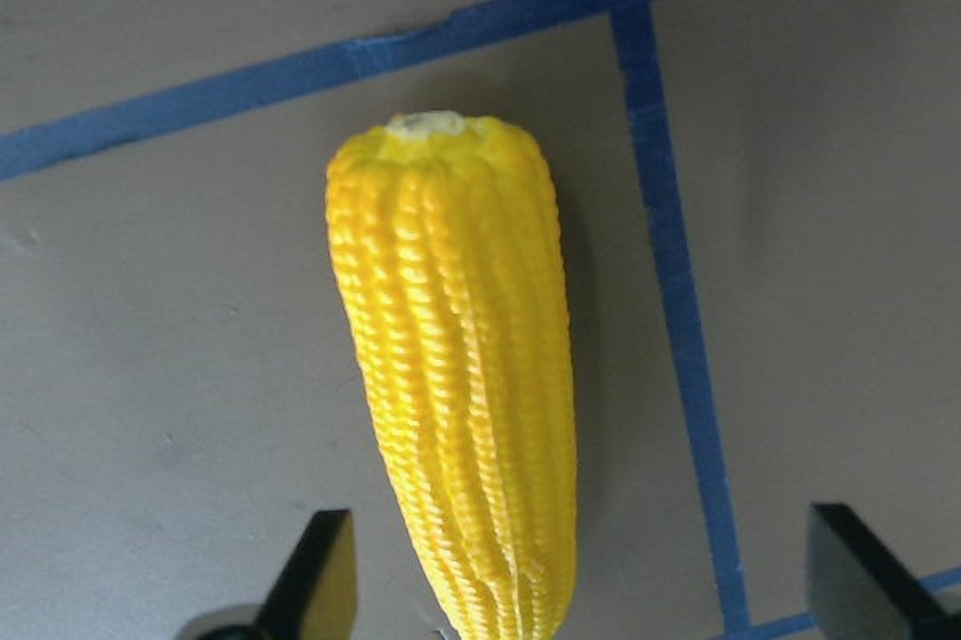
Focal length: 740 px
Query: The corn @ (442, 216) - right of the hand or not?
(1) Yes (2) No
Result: 2
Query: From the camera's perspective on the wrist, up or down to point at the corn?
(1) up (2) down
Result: 1
